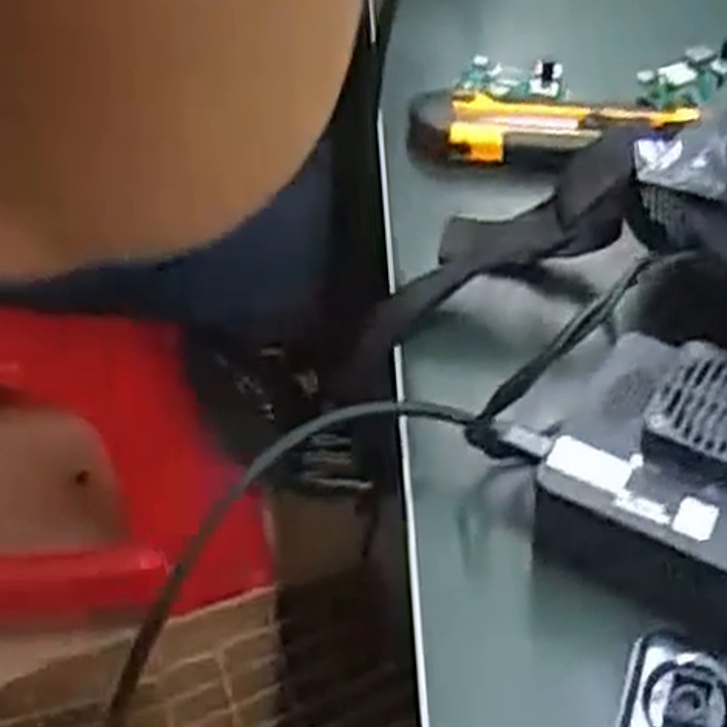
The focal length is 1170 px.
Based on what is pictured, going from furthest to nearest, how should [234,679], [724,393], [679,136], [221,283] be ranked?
[234,679] → [221,283] → [679,136] → [724,393]

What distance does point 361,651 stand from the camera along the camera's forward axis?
3.844 feet

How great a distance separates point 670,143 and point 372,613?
0.837 metres

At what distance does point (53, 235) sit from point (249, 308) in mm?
589

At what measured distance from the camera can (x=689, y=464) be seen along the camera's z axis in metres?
0.360

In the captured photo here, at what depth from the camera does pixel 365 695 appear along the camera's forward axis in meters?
1.140

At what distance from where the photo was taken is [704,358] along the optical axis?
14.83 inches

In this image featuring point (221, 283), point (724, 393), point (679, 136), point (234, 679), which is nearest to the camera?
point (724, 393)

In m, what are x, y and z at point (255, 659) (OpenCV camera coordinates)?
(-0.093, 0.269, 1.130)

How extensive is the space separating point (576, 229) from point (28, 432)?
3.428 ft

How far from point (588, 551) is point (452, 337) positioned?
12.3 centimetres

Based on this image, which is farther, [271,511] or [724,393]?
[271,511]

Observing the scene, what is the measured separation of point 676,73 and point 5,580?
0.827 meters

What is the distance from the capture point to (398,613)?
1168mm

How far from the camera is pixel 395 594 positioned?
116.7 cm

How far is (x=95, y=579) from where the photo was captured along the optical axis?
3.711 feet

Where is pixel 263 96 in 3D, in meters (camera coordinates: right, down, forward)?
(-0.015, -0.041, 0.182)

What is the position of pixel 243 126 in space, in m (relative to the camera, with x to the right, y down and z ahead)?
(-0.019, -0.039, 0.195)

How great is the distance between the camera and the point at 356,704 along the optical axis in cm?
113.1

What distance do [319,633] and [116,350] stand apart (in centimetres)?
40.1

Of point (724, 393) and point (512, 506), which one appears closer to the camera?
point (724, 393)

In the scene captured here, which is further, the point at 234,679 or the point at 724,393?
the point at 234,679

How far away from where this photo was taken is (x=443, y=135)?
523 millimetres
